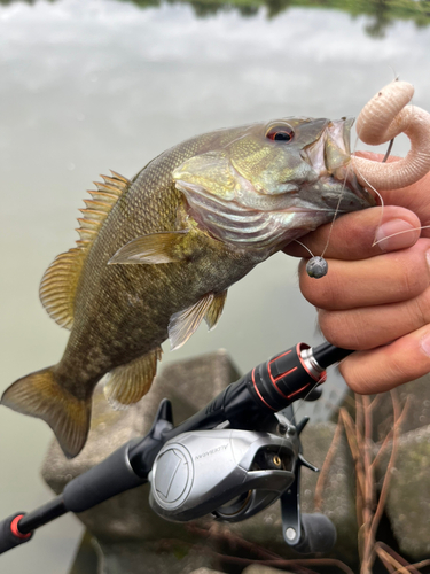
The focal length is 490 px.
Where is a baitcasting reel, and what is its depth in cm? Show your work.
Pixel: (237, 479)
Edges: (155, 463), (334, 527)
Size in the image = √((334 − 155)² + (527 − 463)²) = 190 px
True size ≈ 9.5 cm
Depth = focal length × true size ÷ size in the image = 490 × 9.5 ÷ 190 = 24.5 cm
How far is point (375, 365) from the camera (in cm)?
22.4
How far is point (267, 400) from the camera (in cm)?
24.5
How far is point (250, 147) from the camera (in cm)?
21.4
